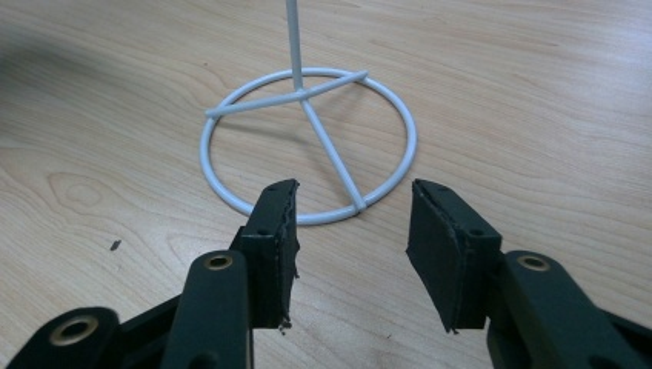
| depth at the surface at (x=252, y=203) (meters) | 0.185 |
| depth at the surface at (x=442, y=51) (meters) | 0.271 |
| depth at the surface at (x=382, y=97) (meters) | 0.237 |
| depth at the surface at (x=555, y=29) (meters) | 0.285 |
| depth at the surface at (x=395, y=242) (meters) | 0.168 |
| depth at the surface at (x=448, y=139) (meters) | 0.210 |
